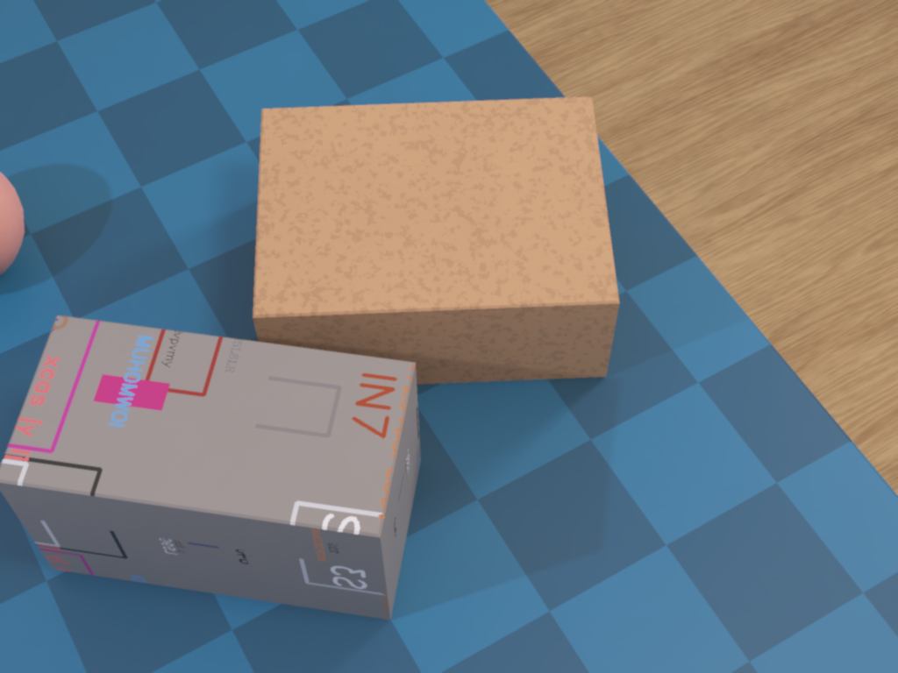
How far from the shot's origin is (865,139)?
5.580 feet

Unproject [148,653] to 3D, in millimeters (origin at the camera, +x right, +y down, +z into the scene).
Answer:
(-106, 112, 471)

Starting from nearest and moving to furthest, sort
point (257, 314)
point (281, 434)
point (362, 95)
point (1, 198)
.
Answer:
point (281, 434) < point (257, 314) < point (1, 198) < point (362, 95)

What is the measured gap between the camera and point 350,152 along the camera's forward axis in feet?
1.714

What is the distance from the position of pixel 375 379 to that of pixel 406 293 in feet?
0.173

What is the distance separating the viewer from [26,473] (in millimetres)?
426

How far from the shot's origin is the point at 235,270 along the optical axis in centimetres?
55.9

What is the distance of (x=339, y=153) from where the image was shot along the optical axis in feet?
1.712

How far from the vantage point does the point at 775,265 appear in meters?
1.598

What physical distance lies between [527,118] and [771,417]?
0.152 m

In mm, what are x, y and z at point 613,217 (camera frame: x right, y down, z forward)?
(70, -51, 572)

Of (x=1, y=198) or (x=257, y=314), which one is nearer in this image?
(x=257, y=314)

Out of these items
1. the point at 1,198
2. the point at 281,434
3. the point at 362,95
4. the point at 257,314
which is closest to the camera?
the point at 281,434

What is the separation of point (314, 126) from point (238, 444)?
0.154 meters

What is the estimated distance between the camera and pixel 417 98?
23.97 inches

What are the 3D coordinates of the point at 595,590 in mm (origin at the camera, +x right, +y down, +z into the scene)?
(53, 92, 482)

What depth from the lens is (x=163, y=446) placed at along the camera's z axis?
0.431 m

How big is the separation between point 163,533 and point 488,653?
4.78 inches

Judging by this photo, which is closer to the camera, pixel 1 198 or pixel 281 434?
pixel 281 434

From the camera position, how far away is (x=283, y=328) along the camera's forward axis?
0.489 metres

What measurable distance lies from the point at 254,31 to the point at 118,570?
0.278m

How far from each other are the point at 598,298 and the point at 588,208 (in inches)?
1.63
